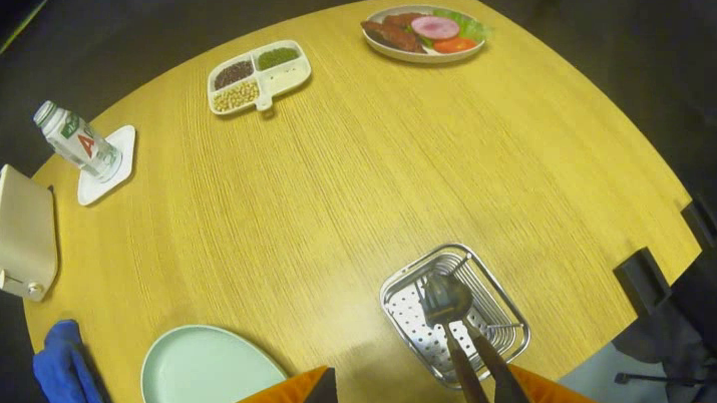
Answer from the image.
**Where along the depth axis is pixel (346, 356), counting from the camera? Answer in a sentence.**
Pixel (346, 356) lies at roughly 27 cm from the camera.

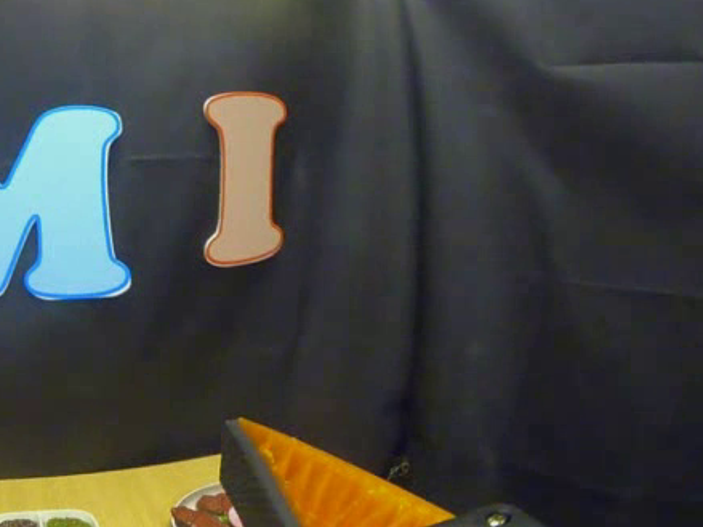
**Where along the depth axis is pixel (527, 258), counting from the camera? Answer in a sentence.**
Pixel (527, 258) lies at roughly 86 cm from the camera.

